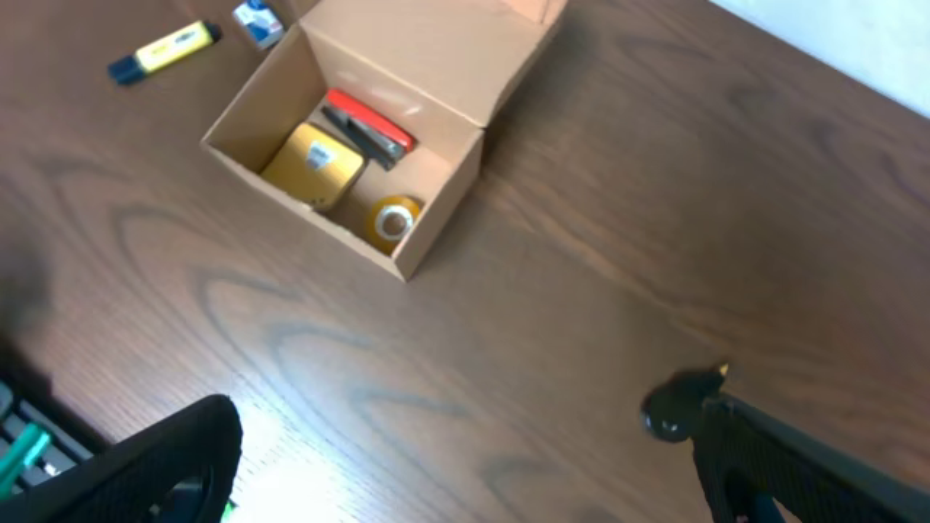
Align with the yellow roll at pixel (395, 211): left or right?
Left.

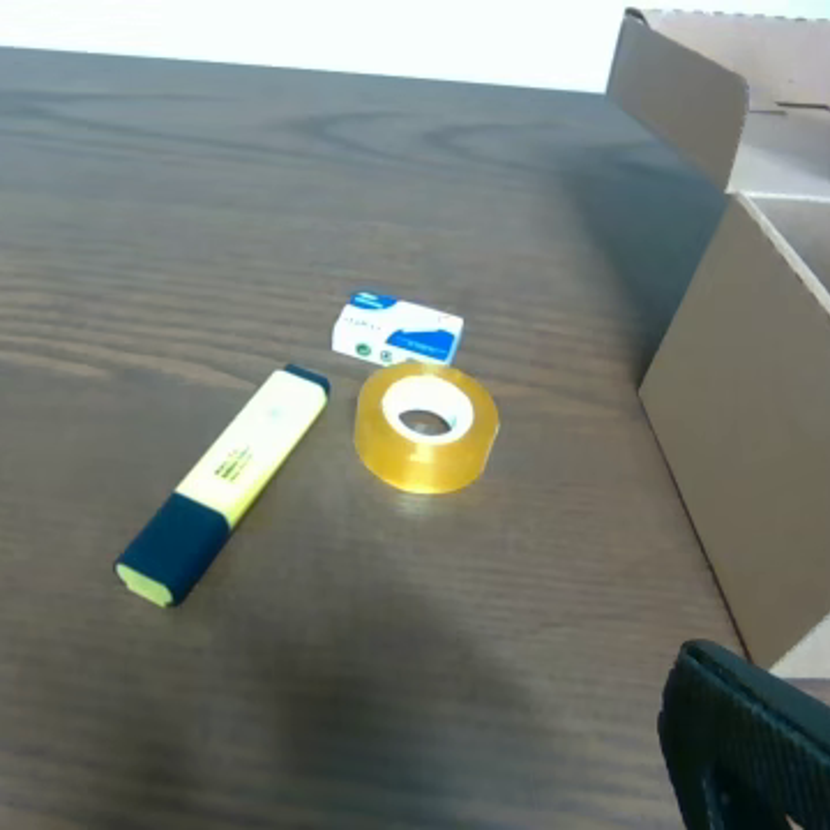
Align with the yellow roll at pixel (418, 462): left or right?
Right.

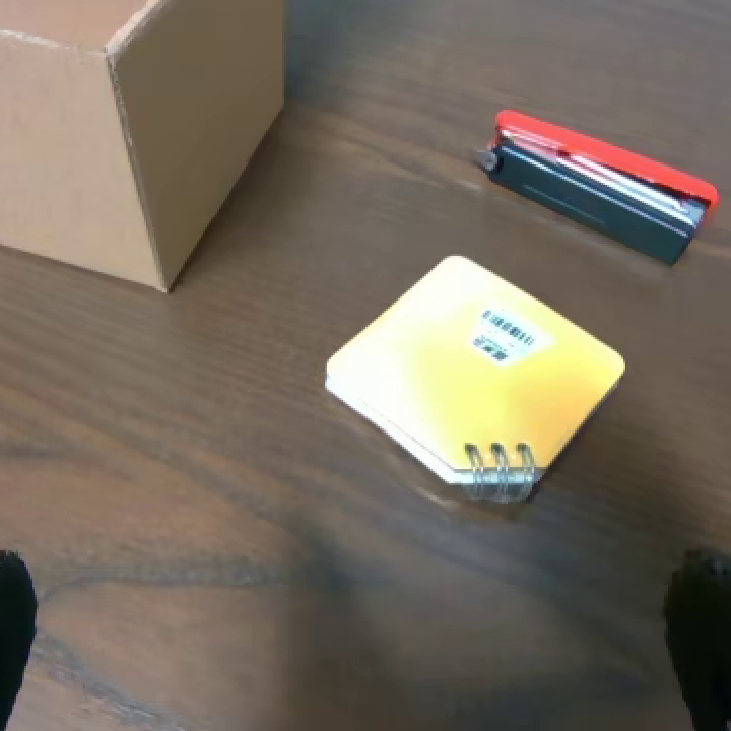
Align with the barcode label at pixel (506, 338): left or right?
Right.

